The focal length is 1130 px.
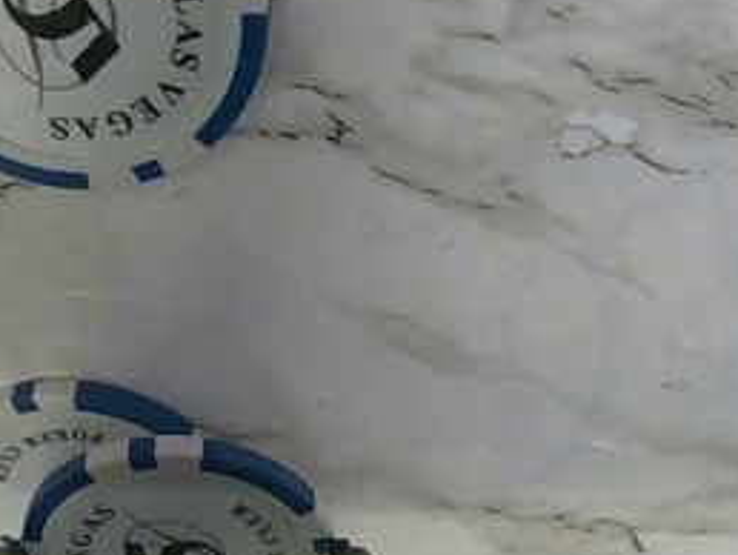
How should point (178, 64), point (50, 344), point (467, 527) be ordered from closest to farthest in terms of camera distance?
point (178, 64), point (50, 344), point (467, 527)

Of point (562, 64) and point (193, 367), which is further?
point (193, 367)

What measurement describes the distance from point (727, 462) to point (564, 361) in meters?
0.029

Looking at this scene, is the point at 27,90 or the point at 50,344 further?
the point at 50,344

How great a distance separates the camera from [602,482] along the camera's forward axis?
15.3 cm

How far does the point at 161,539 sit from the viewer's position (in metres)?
0.141

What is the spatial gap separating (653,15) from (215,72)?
0.041 m

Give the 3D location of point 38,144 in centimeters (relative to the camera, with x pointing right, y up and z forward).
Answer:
(-3.5, 1.4, 11.9)

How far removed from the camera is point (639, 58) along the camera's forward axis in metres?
0.112

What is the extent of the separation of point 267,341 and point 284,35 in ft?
0.133

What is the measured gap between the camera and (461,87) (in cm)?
11.4

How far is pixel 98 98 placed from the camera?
0.115m

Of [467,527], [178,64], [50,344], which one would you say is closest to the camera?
[178,64]

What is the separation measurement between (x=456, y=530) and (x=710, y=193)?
63mm

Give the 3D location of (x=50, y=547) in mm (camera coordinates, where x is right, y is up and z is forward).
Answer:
(-42, -35, 141)

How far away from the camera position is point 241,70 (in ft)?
0.366

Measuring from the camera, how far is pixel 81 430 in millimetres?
145

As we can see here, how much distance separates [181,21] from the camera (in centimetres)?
10.9

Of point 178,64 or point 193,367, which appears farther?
point 193,367

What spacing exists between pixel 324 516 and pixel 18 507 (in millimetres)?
47

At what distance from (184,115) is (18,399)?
5.1cm

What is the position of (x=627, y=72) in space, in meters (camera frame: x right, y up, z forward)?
(0.024, 0.019, 0.114)

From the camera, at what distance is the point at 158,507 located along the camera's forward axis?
0.453ft
